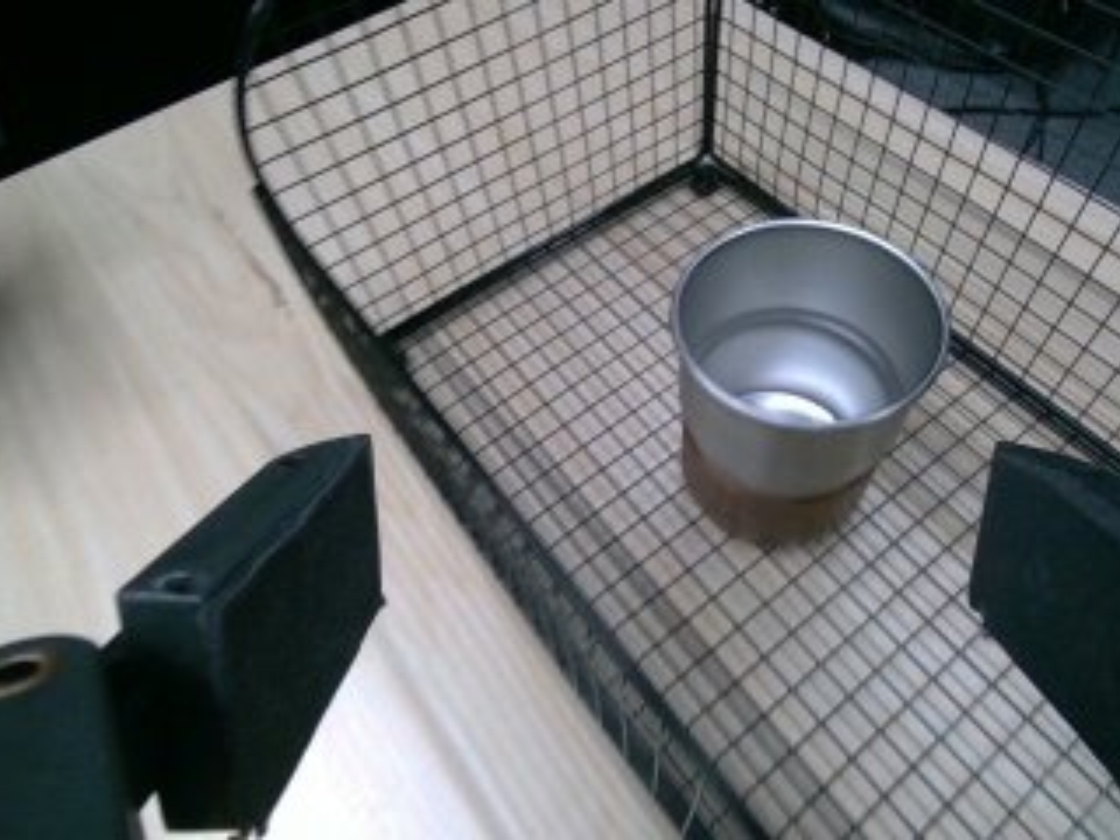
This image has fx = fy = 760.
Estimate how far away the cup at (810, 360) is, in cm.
25.7
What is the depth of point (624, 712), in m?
0.25
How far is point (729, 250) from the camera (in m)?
0.25
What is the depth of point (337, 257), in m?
0.38
